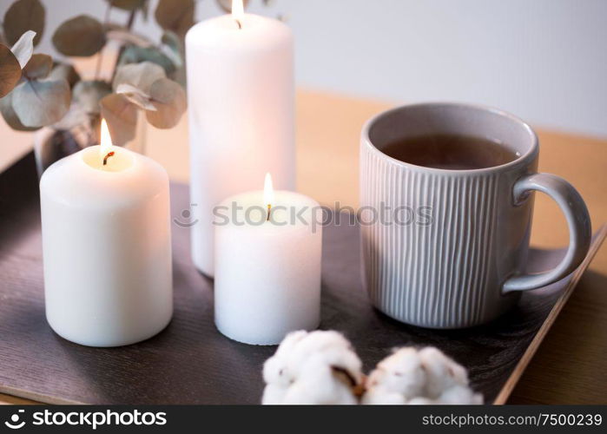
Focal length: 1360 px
[request] Ignore everything else; how wide is the mug handle @ (x=573, y=224)? Tell me briefly.
[reply] Best guess: 4.3 centimetres.
[request] Give me the width of the eucalyptus leaf @ (x=41, y=101), please. Tell me briefly.
[reply] The eucalyptus leaf @ (x=41, y=101): about 3.3 centimetres.
[request] What's the minimum gripper opening that fits around the medium white pillar candle @ (x=106, y=246)? Tell me briefly.
[reply] About 6.7 centimetres.
[request] depth of the gray ceramic mug @ (x=456, y=220)
Tell me briefly.
[reply] Maybe 71.3 centimetres.
[request] The dark tea in mug @ (x=451, y=151) length? Tell me briefly.
[reply] Estimated 7.8 centimetres.
